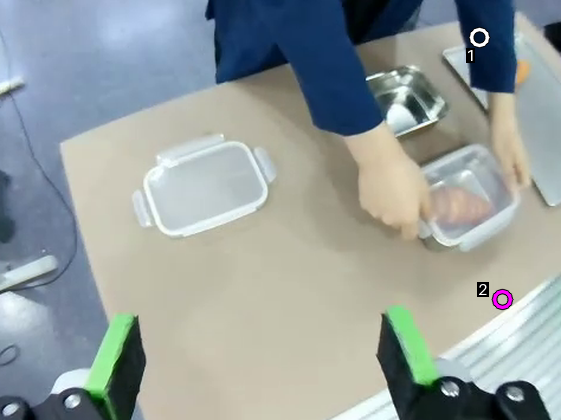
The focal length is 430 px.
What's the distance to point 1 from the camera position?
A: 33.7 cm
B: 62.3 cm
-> B: 62.3 cm
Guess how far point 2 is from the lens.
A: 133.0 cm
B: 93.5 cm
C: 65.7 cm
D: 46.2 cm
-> C: 65.7 cm
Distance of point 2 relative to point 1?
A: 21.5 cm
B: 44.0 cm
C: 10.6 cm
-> B: 44.0 cm
